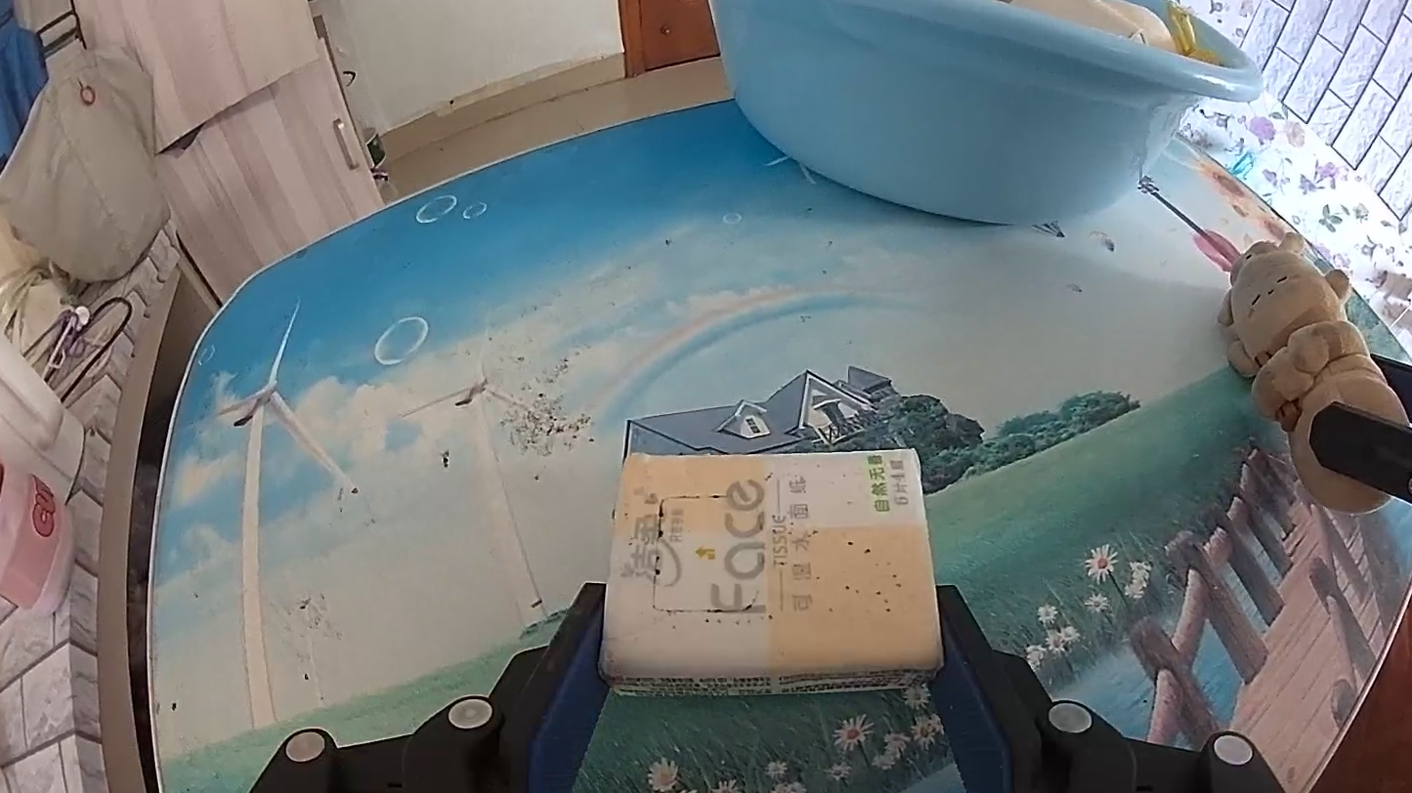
1. Tell me: the picture-printed table at <468, 394> or the tissue pack at <772, 569>, which is nearer the camera?
the tissue pack
2. Checking: how far is the light blue basin at <908, 118> from my camera right now?
16.1 cm
3. Planning a pinch grasp: is the tissue pack at <772, 569> narrower than the 10 cm finger gap? (Y/N)
Y
